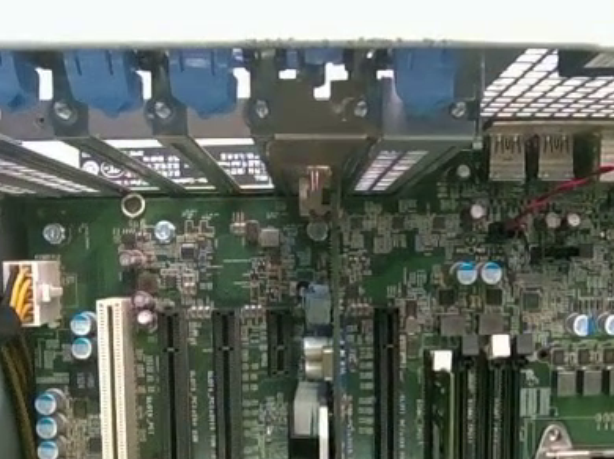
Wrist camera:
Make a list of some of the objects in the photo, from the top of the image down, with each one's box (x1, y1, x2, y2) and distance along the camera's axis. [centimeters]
blue plastic clip: [63, 49, 142, 116], 11.5 cm
blue plastic clip: [168, 49, 238, 118], 11.6 cm
blue plastic clip: [394, 49, 458, 118], 11.6 cm
blue silver capacitor: [480, 261, 504, 286], 23.1 cm
blue silver capacitor: [452, 261, 479, 286], 23.3 cm
blue silver capacitor: [69, 311, 98, 336], 23.0 cm
blue silver capacitor: [565, 313, 594, 338], 23.8 cm
blue silver capacitor: [69, 336, 94, 362], 23.1 cm
blue silver capacitor: [33, 388, 68, 415], 23.1 cm
blue silver capacitor: [35, 413, 66, 440], 23.1 cm

